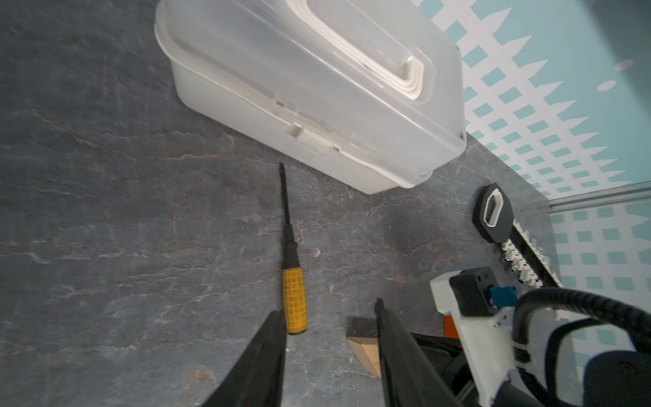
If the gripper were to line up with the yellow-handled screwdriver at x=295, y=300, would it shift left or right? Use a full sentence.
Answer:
Relative to my fingers, the yellow-handled screwdriver at x=295, y=300 is on my left.
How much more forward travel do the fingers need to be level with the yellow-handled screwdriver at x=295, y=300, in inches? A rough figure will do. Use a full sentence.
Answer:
Along the gripper's pointing direction, the yellow-handled screwdriver at x=295, y=300 lies ahead of the fingertips by 3 inches.
